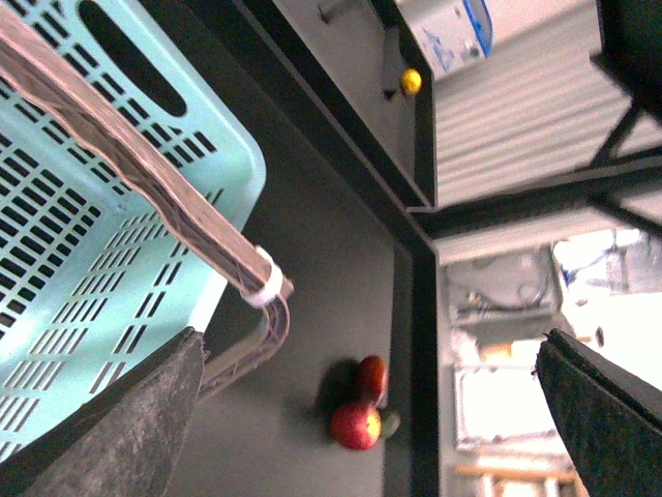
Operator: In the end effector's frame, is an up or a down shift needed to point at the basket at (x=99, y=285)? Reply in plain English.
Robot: You'd move down.
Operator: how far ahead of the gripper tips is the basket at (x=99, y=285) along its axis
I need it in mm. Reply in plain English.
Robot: I'd say 230 millimeters.
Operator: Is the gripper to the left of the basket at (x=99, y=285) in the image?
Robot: no
